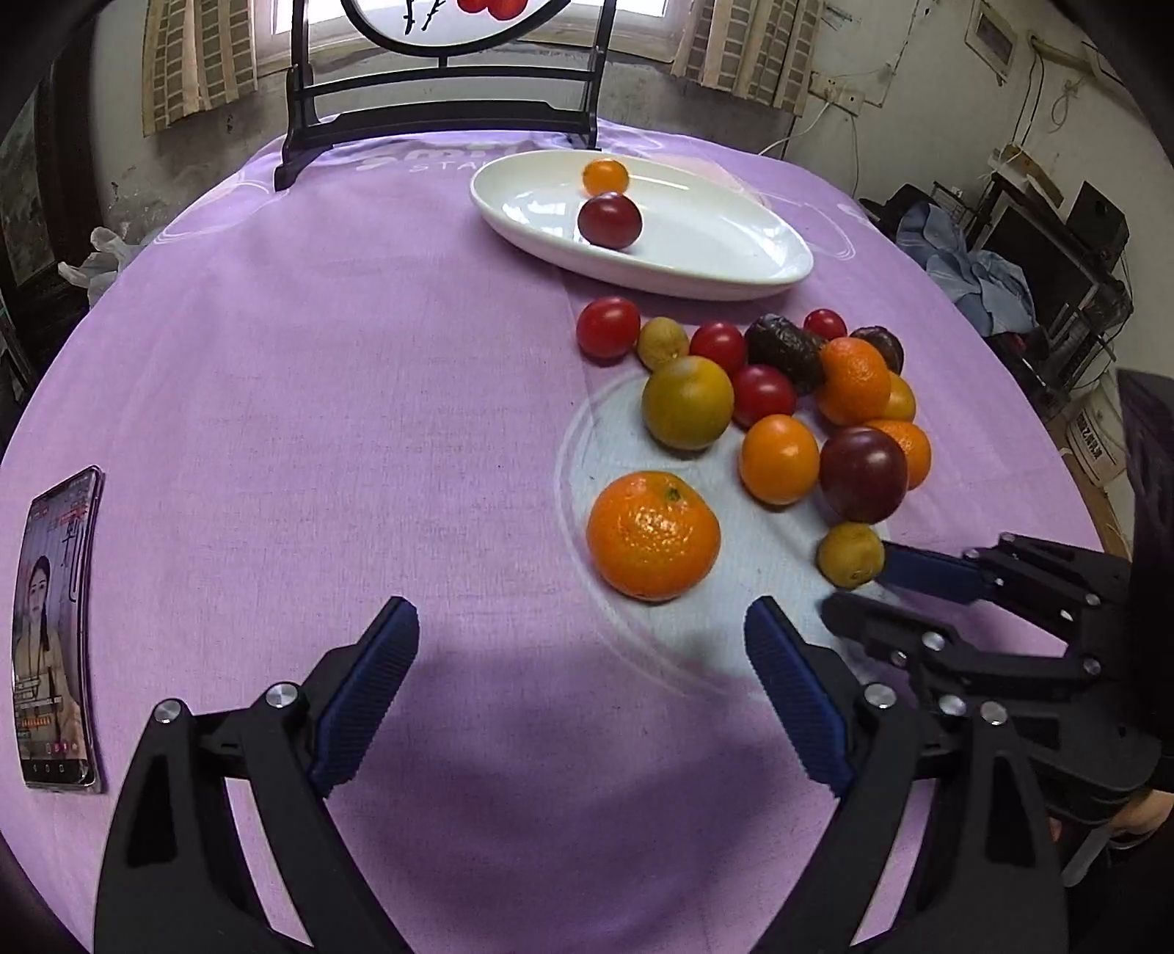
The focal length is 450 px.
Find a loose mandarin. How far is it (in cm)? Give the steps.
Location: (654, 536)
Endpoints: (603, 489), (698, 584)
Span in the image = sqrt((698 - 603)^2 + (584 - 489)^2) = 134 px
Real span ≈ 4.2 cm
Depth = focal length * real span / span in the image = 450 * 4.2 / 134 = 14.1 cm
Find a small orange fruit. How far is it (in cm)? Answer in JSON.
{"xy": [606, 177], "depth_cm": 30.2}
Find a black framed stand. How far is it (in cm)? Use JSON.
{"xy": [441, 111], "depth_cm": 36.6}
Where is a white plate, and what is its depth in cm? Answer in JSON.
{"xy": [734, 243], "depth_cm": 31.8}
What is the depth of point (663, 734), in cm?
12.3
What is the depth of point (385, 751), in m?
0.109
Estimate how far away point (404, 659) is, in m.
0.103
